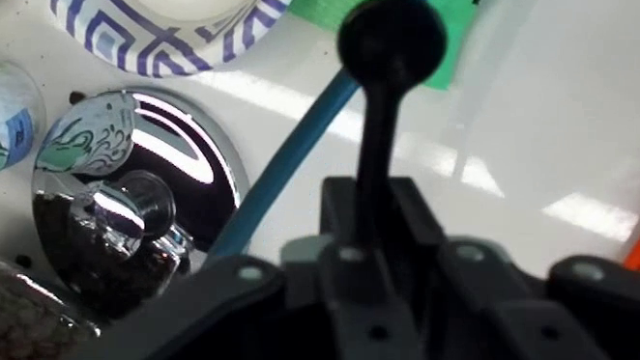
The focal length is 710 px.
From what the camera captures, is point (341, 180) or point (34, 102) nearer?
point (341, 180)

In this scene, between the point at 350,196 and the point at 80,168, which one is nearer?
the point at 350,196

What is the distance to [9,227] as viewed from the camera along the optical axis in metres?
0.406

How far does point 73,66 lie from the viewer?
373mm

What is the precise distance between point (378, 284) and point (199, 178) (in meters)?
0.241

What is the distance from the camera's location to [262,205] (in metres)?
0.214

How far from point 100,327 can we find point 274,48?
163 millimetres

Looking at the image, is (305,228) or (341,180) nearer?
(341,180)

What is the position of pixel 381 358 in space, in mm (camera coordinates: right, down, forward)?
(8, 23, 95)

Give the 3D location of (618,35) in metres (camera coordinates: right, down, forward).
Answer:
(0.119, -0.059, 0.301)

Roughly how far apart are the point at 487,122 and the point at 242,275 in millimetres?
224

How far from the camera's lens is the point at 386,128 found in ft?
0.500

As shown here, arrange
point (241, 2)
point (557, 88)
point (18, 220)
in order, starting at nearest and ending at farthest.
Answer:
1. point (557, 88)
2. point (241, 2)
3. point (18, 220)

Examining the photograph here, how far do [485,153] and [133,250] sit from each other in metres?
0.178

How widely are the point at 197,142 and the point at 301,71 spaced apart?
0.061 metres

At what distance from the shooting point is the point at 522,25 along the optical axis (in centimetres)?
31.0

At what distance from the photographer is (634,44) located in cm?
30.0

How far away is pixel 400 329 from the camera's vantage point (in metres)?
0.101

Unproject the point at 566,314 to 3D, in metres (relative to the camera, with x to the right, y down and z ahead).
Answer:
(0.035, 0.019, 0.107)

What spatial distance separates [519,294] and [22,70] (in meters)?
0.339

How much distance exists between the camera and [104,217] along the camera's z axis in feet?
1.171

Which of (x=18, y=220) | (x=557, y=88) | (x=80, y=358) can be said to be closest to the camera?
(x=80, y=358)

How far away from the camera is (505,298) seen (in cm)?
11.5
